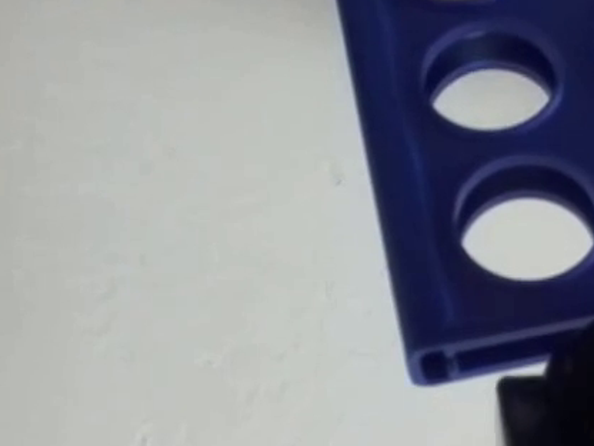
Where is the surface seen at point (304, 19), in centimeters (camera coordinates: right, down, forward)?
(0.5, -8.2, 43.7)

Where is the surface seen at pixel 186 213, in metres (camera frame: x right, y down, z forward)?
(-0.037, -0.003, 0.374)

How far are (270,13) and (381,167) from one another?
0.25 metres

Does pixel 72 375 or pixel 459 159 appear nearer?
pixel 459 159

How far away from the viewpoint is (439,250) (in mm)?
179

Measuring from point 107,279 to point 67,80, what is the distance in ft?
0.24

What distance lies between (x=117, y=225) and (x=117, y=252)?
0.01m

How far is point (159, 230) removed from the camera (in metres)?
0.37

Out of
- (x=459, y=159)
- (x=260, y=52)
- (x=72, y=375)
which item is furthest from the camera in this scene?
(x=260, y=52)

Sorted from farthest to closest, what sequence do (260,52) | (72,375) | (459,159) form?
(260,52) → (72,375) → (459,159)

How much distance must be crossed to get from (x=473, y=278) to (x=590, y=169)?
0.102 feet

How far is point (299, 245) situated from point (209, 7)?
10.0 cm

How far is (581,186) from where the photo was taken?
0.18 meters

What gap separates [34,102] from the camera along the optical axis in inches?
14.45

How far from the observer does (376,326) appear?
389 mm

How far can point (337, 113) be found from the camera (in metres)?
0.42

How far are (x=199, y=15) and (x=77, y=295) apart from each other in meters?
0.13

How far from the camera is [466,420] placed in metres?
0.39

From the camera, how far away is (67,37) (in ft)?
1.26

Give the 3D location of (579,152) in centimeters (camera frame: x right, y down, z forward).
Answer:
(5.1, -1.3, 18.7)

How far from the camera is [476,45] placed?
0.20 meters

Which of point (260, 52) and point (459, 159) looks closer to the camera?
point (459, 159)
